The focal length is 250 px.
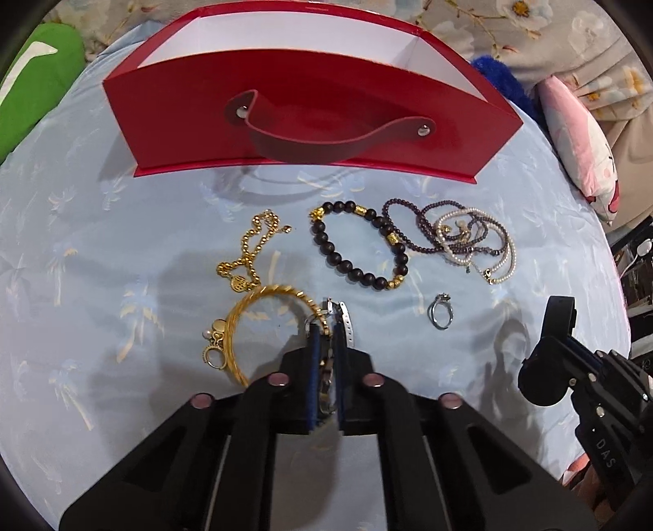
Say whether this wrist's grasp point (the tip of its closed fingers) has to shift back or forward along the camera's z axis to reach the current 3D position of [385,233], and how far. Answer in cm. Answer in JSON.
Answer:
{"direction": "forward", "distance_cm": 3.9}

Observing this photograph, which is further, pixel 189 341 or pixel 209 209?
pixel 209 209

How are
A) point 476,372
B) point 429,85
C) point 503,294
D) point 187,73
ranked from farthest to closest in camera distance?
1. point 503,294
2. point 476,372
3. point 429,85
4. point 187,73

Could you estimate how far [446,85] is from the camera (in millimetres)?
120

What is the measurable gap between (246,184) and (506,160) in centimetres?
34.8

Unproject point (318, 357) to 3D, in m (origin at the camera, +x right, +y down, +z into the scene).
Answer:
(-0.003, 0.037, 0.096)

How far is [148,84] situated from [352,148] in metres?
0.134

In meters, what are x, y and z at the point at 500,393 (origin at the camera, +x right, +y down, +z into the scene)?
(0.137, 0.100, 0.143)

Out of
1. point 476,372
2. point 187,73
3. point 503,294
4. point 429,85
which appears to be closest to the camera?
point 187,73

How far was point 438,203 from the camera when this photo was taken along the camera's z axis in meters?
0.193

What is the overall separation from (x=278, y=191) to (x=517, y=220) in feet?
0.836

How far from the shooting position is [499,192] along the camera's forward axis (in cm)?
23.1

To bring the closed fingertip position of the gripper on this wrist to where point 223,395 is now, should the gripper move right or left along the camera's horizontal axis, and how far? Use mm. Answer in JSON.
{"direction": "left", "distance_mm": 55}

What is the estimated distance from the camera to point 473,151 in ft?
0.598

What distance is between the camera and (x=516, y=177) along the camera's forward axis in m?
0.260

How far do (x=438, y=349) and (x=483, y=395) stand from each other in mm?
58

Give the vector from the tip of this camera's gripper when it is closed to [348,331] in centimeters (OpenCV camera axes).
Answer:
(1.3, 0.3, 0.9)

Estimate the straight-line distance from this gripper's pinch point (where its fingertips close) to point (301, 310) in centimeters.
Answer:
2.0

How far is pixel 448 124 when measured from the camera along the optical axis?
15.4cm

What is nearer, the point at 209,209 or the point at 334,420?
the point at 334,420

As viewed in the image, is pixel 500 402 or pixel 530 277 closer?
pixel 500 402

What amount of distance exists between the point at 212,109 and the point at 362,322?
0.163 metres

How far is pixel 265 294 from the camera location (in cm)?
14.0

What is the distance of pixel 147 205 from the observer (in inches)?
5.72

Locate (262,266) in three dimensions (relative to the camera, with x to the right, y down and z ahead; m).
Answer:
(-0.038, 0.001, 0.146)

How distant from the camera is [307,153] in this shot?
129 mm

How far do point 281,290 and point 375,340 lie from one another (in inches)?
2.46
